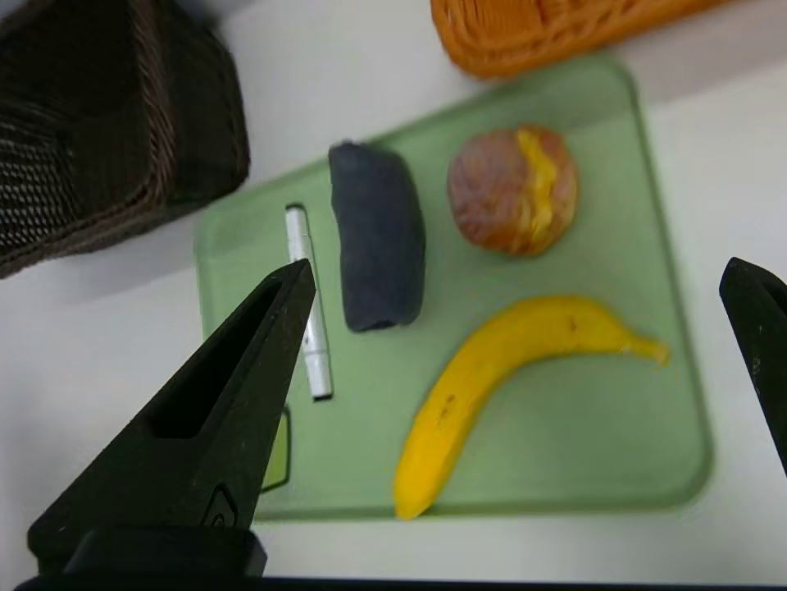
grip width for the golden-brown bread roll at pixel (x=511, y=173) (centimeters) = 7
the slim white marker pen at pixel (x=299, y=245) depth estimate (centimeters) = 41
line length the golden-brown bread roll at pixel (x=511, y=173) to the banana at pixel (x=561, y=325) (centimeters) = 9
